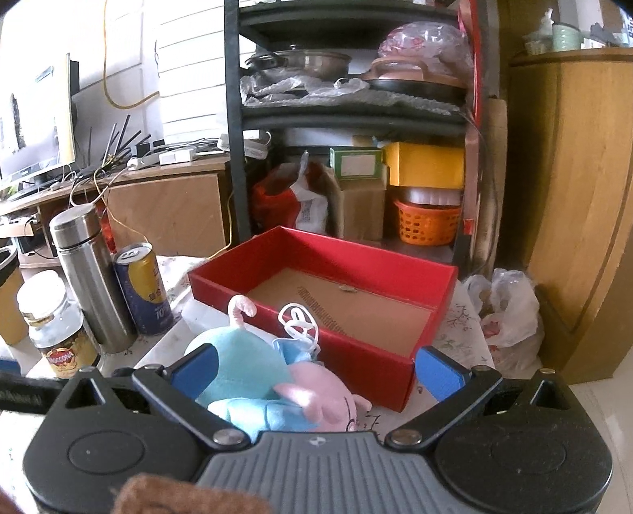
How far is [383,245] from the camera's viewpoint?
0.826 m

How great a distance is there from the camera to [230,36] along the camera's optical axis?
515mm

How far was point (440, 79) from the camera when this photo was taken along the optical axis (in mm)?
520

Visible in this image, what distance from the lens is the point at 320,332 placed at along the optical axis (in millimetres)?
243

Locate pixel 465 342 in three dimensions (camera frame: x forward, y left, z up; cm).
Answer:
(32.4, -18.0, -10.1)

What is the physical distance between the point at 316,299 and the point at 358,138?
720 millimetres

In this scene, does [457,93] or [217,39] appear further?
[217,39]

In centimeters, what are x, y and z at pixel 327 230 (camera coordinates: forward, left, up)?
(87.3, -3.2, 7.7)

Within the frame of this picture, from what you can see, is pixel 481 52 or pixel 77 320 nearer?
pixel 77 320

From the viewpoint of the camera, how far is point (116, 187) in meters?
0.719

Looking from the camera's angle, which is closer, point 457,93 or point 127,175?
point 457,93

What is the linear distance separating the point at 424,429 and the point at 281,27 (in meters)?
0.853

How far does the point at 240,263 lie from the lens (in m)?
0.416

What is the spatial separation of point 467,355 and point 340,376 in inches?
6.31

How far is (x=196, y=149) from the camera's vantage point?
77.9cm

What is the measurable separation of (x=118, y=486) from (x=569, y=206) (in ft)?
2.619

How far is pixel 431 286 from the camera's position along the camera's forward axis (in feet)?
1.224

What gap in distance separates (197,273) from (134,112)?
1.030 meters

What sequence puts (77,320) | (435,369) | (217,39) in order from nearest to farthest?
(435,369)
(77,320)
(217,39)

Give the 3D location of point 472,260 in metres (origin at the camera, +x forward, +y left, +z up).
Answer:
(0.721, -0.407, -0.004)

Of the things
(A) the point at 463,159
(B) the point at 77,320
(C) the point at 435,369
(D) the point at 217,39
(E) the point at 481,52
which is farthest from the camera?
(D) the point at 217,39

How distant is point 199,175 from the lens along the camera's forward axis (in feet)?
2.271

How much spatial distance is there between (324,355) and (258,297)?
0.624ft
